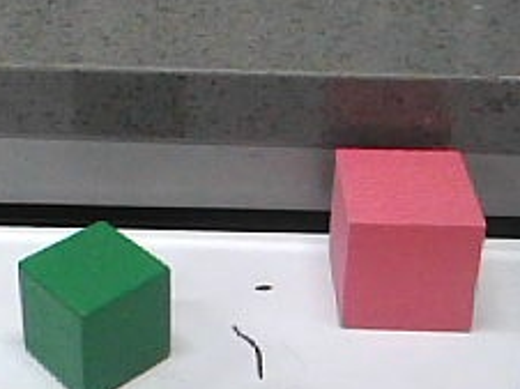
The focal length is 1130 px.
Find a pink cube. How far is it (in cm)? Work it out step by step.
Position in the image: (403, 203)
Opposite edges: (407, 150), (407, 328)
Size in the image = 328 - 150 = 178 px
Actual size: about 8.1 cm
Depth = focal length * actual size / size in the image = 1130 * 8.1 / 178 = 51.4 cm
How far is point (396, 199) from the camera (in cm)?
50.5
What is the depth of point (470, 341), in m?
0.512
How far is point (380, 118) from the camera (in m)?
0.549
